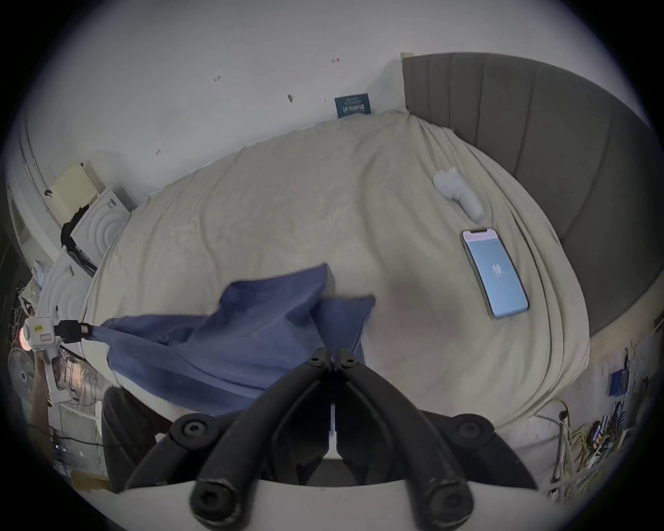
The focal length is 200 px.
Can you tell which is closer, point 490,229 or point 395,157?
point 490,229

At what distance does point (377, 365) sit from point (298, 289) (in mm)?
139

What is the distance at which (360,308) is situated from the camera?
234 millimetres

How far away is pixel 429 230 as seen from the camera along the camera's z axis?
0.279 meters

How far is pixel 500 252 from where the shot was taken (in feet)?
0.730

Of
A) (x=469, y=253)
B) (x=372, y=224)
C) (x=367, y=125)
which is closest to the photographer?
(x=469, y=253)

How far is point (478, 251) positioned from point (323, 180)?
0.342 meters

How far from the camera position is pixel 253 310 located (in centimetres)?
26.0

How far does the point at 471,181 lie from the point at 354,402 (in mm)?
420

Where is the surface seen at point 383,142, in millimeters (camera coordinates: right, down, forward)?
(145, -349, 477)

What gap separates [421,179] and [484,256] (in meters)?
0.203

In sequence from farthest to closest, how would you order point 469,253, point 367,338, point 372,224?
point 372,224 > point 469,253 > point 367,338

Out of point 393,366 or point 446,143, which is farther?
point 446,143

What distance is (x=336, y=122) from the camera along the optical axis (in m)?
0.760

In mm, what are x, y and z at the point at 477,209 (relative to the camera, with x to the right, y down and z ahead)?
(235, -91, 253)

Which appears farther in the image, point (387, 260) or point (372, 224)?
point (372, 224)

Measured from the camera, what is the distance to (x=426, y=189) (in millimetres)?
327

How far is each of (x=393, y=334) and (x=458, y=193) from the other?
269 millimetres

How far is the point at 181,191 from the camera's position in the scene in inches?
28.68

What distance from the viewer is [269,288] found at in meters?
0.278

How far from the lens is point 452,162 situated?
0.350 meters

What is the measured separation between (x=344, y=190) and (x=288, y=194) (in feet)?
0.434

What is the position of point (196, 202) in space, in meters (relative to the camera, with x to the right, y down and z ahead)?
(-0.470, -0.220, 0.556)
